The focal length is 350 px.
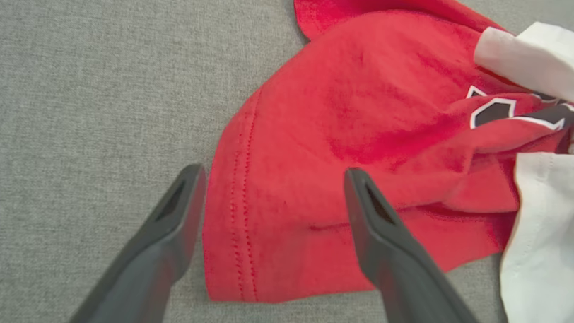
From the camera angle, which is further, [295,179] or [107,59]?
[107,59]

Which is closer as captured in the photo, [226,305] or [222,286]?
[222,286]

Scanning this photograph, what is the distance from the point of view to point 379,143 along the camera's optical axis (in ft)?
0.548

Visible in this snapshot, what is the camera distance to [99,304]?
0.061 meters

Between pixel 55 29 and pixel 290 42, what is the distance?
123 mm

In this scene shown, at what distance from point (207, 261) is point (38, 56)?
12.3 centimetres

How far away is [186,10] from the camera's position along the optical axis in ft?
0.609

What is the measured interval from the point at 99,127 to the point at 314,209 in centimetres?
10.0

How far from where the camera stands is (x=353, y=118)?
0.166 metres

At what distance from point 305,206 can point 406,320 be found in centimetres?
6.7

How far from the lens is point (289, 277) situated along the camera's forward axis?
0.428 feet

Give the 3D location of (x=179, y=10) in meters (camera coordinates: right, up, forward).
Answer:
(-0.059, 0.083, 0.184)

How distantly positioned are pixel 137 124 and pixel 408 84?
135 mm

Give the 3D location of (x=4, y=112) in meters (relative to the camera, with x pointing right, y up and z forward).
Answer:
(-0.119, 0.021, 0.133)

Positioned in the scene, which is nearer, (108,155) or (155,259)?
(155,259)

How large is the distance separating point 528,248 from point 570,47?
146mm

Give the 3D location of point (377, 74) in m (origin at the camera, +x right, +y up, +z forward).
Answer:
(0.045, 0.043, 0.174)

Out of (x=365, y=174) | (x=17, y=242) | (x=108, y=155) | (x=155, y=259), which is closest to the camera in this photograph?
(x=155, y=259)

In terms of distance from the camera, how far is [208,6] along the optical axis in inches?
7.57

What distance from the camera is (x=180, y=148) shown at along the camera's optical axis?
15.5cm

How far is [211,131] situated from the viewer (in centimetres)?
16.3

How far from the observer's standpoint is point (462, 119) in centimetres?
18.0

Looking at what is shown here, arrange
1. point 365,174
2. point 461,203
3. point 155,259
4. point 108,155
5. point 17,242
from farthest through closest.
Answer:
point 461,203, point 108,155, point 17,242, point 365,174, point 155,259
